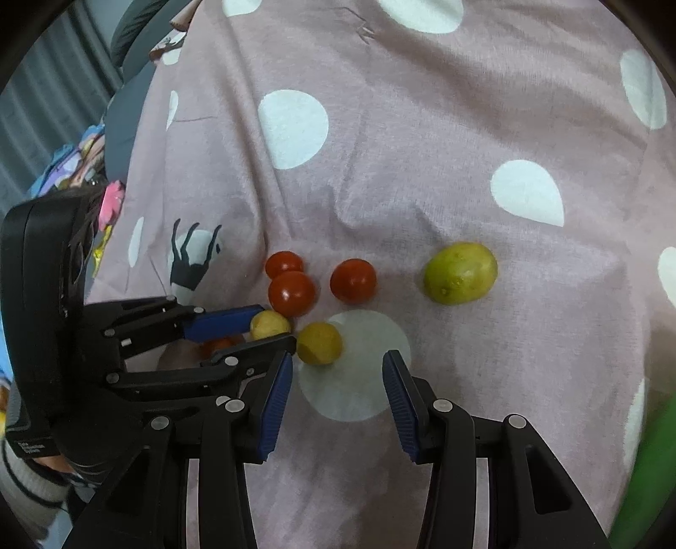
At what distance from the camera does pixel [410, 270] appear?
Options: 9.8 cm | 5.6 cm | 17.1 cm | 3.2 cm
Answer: 17.1 cm
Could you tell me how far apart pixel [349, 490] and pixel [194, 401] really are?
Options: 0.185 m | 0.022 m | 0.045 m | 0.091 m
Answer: 0.091 m
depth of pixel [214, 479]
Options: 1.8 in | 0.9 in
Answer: 1.8 in
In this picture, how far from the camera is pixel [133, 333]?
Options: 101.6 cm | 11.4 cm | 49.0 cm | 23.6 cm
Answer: 11.4 cm
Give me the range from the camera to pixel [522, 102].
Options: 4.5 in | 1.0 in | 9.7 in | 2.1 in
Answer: 4.5 in
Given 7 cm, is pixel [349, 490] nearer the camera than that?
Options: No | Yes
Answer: No
